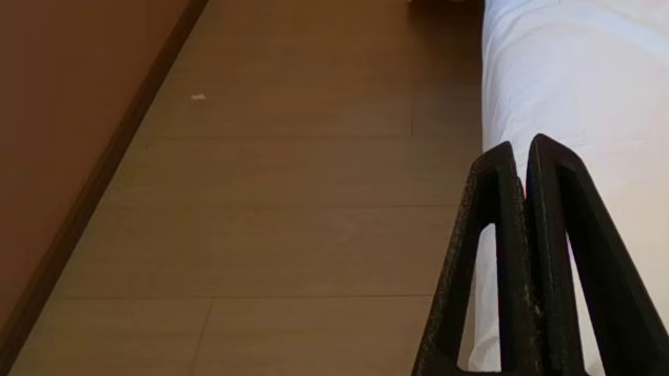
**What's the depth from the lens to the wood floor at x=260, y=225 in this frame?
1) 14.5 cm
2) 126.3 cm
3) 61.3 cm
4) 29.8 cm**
2

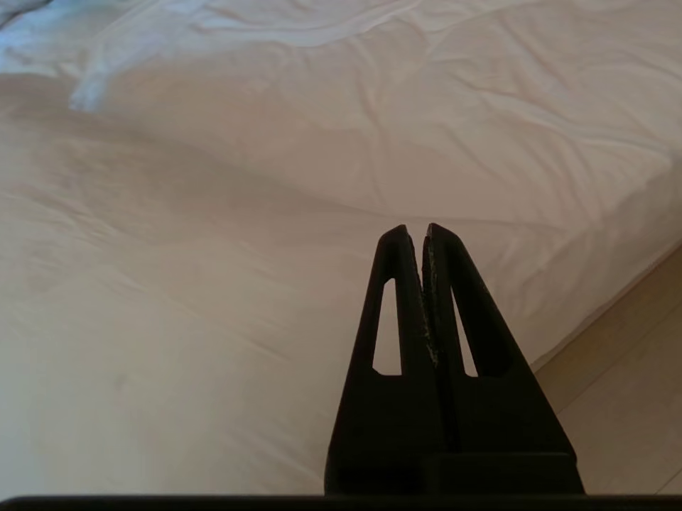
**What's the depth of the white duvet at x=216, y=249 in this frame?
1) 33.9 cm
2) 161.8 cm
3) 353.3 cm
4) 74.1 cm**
1

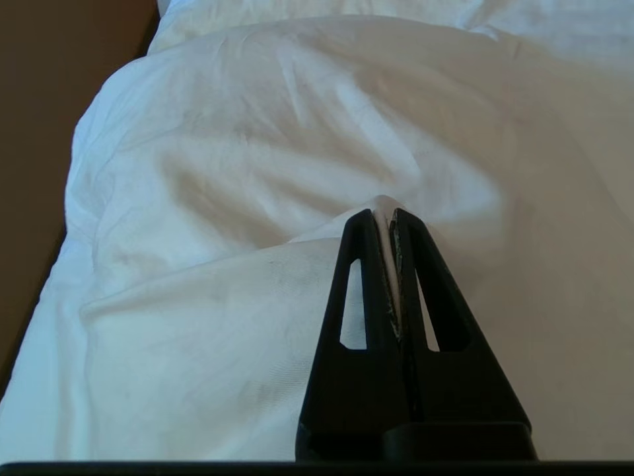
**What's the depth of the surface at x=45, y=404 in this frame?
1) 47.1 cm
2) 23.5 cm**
1

